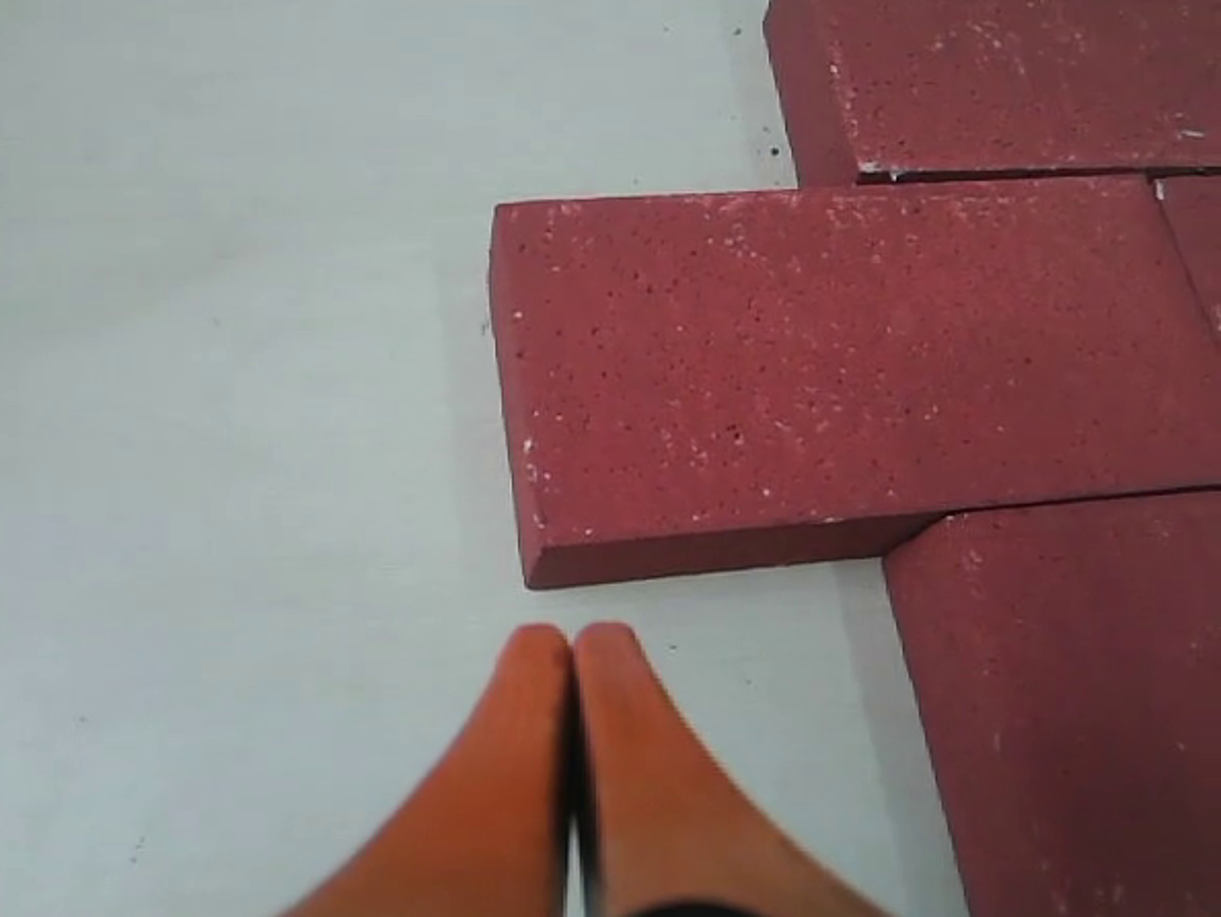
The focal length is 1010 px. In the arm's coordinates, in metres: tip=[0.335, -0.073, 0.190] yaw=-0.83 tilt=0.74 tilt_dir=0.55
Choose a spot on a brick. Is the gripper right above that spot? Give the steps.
Brick: at (784, 377)
Where the gripper would land: (452, 779)
Error right in the image ≈ 0.097 m
Error up in the image ≈ 0.120 m
Image right, in the arm's axes = (cos(yaw), sin(yaw)) = (cos(-0.83), sin(-0.83)) = (0.675, -0.738)
Image up, in the arm's axes = (-sin(yaw), cos(yaw)) = (0.738, 0.675)
Move = error right * image right + error up * image up = 0.097 * (0.675, -0.738) + 0.120 * (0.738, 0.675) = (0.154, 0.009) m
Goal = tip + move = (0.335, -0.073) + (0.154, 0.009) = (0.489, -0.064) m
Length of the move = sqrt(0.154^2 + 0.009^2) = 0.154 m
Lined up (within 0.02 m)? 0.154 >= 0.02, so no
